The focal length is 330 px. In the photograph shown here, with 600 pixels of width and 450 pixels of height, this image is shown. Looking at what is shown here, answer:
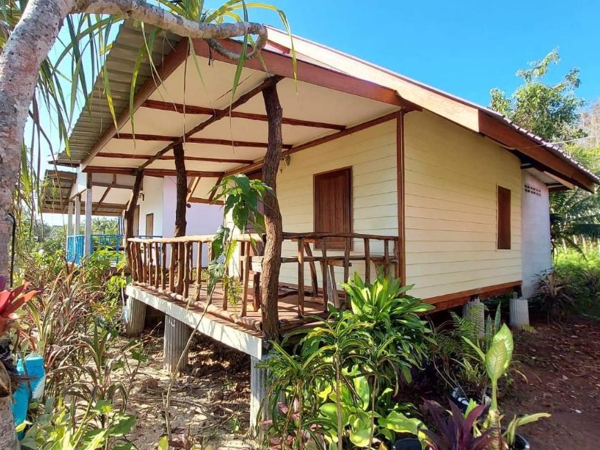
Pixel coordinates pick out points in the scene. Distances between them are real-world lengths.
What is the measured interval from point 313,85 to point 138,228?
10620 millimetres

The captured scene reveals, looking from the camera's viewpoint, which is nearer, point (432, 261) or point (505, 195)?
point (432, 261)

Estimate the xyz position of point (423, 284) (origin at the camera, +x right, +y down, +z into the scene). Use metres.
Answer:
(1.88, 0.92, 5.42)

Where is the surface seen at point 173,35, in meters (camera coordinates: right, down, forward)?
(-1.15, -1.70, 2.90)

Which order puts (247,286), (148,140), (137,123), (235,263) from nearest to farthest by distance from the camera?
1. (247,286)
2. (137,123)
3. (148,140)
4. (235,263)

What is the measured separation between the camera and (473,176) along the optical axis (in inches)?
269

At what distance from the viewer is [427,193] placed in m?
5.52

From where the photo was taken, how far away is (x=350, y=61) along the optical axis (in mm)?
4789

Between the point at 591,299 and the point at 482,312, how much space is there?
210 inches

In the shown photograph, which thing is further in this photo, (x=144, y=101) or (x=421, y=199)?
(x=421, y=199)

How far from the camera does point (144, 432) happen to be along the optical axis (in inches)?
130

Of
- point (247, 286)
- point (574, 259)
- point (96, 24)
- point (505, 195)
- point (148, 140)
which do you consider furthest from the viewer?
point (574, 259)

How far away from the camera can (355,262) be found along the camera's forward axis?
17.4 ft

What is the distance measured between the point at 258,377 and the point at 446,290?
3926 millimetres

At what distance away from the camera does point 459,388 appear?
3.99 m

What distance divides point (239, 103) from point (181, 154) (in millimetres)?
2228

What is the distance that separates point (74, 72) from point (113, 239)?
9691mm

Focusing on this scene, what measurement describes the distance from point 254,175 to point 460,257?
14.9ft

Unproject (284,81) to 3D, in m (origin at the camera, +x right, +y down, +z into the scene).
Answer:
(-0.19, -1.58, 3.69)

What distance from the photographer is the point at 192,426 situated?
350 cm

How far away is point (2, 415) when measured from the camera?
2.20 feet

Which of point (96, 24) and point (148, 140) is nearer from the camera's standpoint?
point (96, 24)

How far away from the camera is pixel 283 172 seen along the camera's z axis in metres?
6.87
